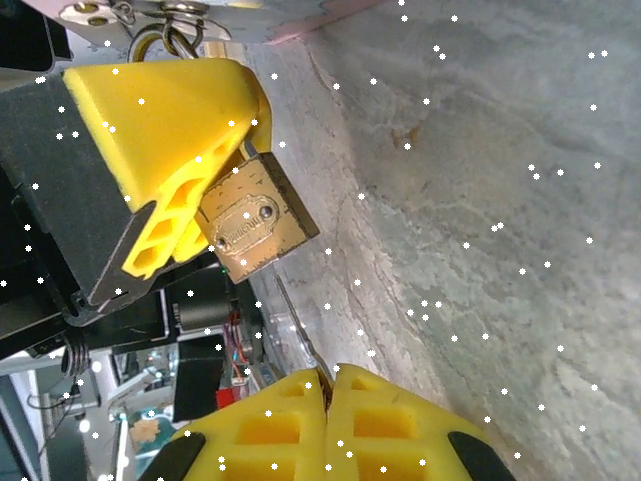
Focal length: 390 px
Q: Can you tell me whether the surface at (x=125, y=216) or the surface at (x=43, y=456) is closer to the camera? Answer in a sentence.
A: Weighing the surface at (x=125, y=216) against the surface at (x=43, y=456) for camera distance, the nearer is the surface at (x=125, y=216).
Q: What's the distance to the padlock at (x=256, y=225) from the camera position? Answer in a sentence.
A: Measured from the camera, the padlock at (x=256, y=225) is 4.0 in away.
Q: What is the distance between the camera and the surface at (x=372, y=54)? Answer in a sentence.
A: Along the camera's viewing axis, the surface at (x=372, y=54) is 3.8 in out.
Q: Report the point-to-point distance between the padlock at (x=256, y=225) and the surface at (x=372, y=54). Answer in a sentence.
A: The estimated distance from the surface at (x=372, y=54) to the padlock at (x=256, y=225) is 2.0 in.
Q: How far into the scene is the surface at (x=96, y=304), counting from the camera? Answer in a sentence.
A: In camera coordinates, the surface at (x=96, y=304) has a depth of 4.1 in.
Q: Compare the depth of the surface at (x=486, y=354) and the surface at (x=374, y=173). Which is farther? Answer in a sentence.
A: Of the surface at (x=486, y=354) and the surface at (x=374, y=173), the more distant from the viewpoint is the surface at (x=374, y=173).
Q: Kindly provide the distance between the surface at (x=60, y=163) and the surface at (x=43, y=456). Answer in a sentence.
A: Measured in 3D, the distance from the surface at (x=60, y=163) to the surface at (x=43, y=456) is 38.5 in.
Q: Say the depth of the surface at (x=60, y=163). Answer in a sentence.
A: Measured from the camera, the surface at (x=60, y=163) is 3.6 in away.
